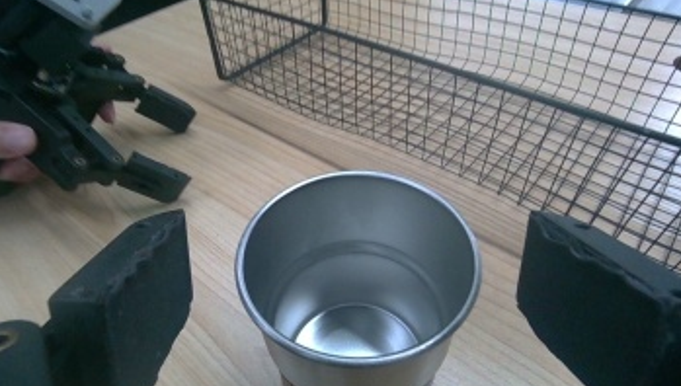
The 3D distance between point <82, 349> and point <28, 137> comes to 212 millimeters.
In this image, the depth of point <82, 349> is roughly 60 millimeters.
In camera coordinates, point <484, 158> has a depth of 296 millimeters.
